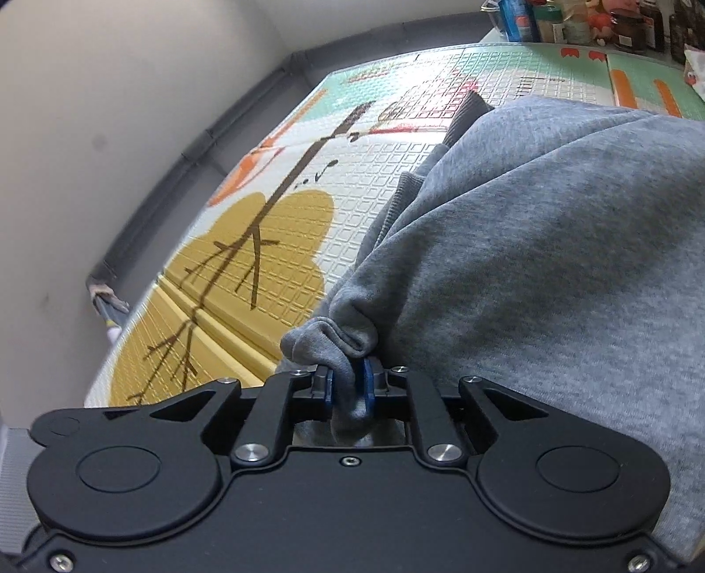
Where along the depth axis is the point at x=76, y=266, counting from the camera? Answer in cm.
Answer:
94.0 cm
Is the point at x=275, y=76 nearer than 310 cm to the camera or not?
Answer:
Yep
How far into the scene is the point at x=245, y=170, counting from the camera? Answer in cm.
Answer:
52.9 cm
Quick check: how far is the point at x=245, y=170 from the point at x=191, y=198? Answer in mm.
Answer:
943 mm
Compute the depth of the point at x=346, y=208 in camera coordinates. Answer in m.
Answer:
0.306 m
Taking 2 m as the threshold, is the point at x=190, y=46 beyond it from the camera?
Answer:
Nope
